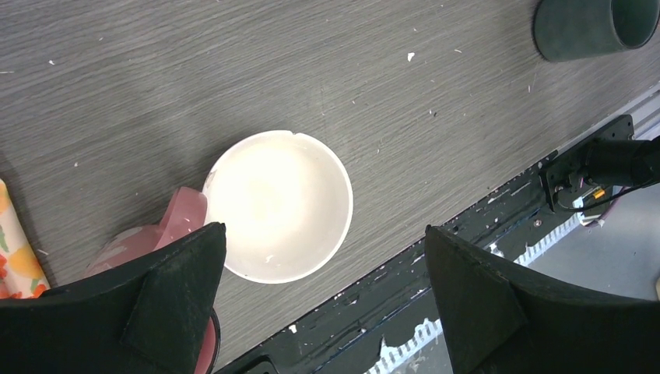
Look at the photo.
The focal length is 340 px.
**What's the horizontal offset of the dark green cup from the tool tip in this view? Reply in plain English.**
Estimate: 10.9 in to the right.

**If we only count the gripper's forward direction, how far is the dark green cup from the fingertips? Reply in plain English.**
11.1 in from the fingertips.

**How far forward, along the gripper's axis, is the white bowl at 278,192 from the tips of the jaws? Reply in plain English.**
Looks like 4.3 in.

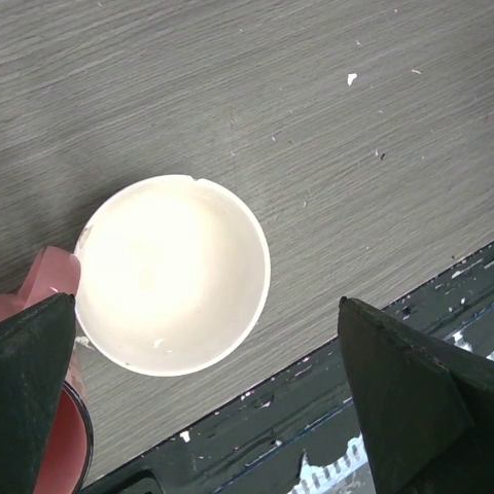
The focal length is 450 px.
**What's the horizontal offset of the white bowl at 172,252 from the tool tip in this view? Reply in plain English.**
Estimate: 1.0 in to the left.

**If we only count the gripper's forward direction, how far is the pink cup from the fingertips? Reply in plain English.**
1.3 in from the fingertips.

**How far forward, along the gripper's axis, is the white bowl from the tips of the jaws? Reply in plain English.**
Looks like 4.4 in.

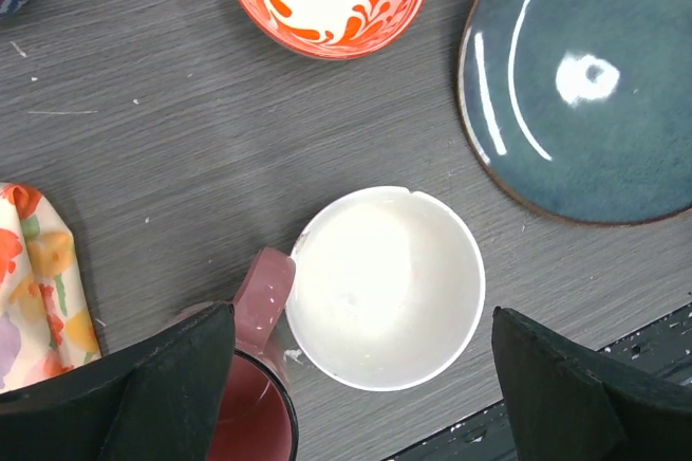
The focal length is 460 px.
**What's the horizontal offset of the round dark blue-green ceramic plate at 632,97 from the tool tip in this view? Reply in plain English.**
Estimate: 7.1 in to the right.

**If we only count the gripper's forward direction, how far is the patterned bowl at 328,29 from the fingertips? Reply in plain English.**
8.2 in from the fingertips.

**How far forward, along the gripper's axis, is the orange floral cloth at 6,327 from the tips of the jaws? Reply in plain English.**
Looks like 1.5 in.

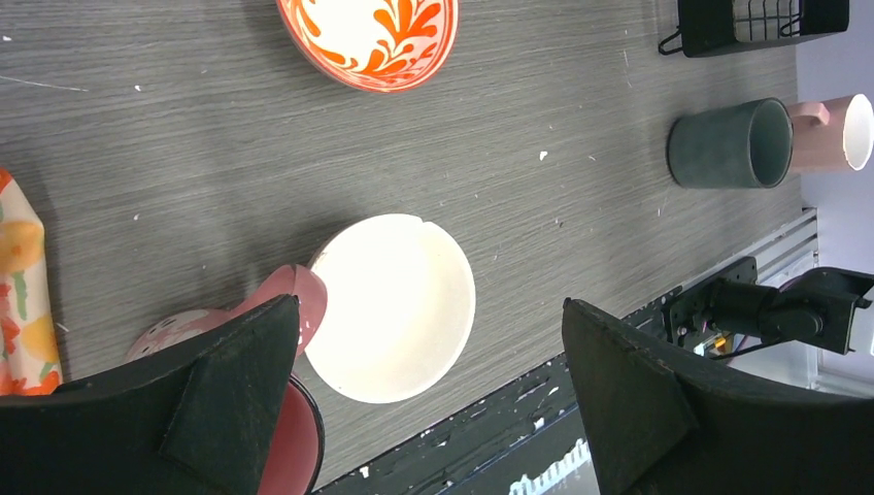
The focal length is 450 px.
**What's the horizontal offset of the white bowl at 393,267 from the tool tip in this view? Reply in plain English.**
Estimate: 1.1 in to the left.

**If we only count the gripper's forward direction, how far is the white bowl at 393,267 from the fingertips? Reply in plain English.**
4.5 in from the fingertips.

